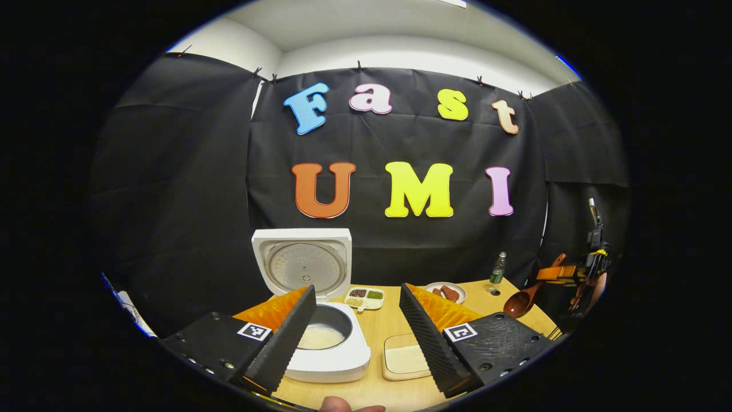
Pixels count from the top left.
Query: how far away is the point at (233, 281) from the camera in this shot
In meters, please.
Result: The depth is 0.641 m.
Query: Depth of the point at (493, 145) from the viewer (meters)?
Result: Depth: 0.702 m.
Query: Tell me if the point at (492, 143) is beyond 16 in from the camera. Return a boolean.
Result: true
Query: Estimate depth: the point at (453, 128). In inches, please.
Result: I'd say 29.5 in.
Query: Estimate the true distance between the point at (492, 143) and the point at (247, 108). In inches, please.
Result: I'd say 51.0 in.
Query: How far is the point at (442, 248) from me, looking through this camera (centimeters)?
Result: Estimated at 80.7 cm.
